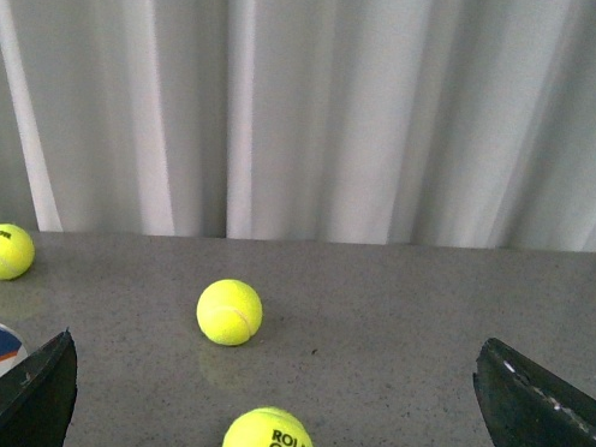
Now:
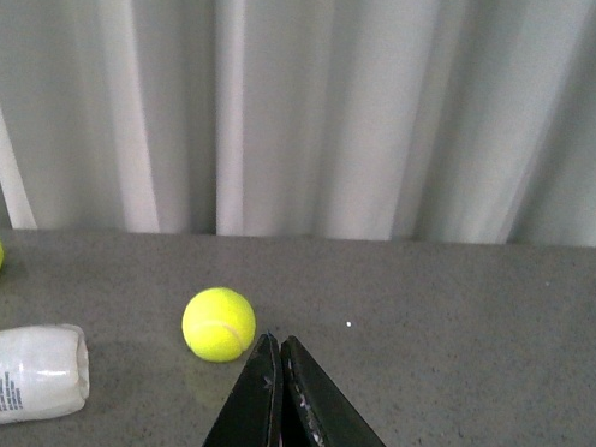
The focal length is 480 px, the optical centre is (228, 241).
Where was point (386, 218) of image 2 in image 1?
[383, 223]
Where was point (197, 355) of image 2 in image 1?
[210, 339]
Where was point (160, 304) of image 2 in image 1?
[175, 297]
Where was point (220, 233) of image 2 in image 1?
[230, 237]
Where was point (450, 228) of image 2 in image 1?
[443, 234]
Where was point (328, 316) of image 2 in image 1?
[328, 309]
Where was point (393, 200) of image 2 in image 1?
[389, 206]
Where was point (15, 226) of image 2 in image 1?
[42, 229]
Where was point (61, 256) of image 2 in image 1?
[85, 255]
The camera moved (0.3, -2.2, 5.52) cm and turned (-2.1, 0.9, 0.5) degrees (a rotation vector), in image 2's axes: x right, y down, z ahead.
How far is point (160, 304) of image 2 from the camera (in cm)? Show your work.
In image 1: (175, 297)
Lens distortion: small
Without the rotation = (175, 297) rotated by (2.1, -0.9, -0.5) degrees = (168, 280)
Parallax in y = 280 - 304 = -24 px
Pixels from centre = 280 - 241 = 39 px
Depth = (focal length × move down - pixels from centre × move ahead) / parallax = (480 × (-2.2) - 39 × 5.52) / (-24) = (-1056 - 215.28) / (-24) = -1271.28 / (-24) = 53.0 cm
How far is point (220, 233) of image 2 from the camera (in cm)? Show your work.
In image 1: (230, 237)
Lens distortion: small
Without the rotation = (230, 237) rotated by (2.1, -0.9, -0.5) degrees = (222, 219)
Parallax in y = 219 - 233 = -14 px
Pixels from centre = 219 - 241 = -22 px
Depth = (focal length × move down - pixels from centre × move ahead) / parallax = (480 × (-2.2) - (-22) × 5.52) / (-14) = (-1056 - (-121.44)) / (-14) = -934.56 / (-14) = 66.8 cm
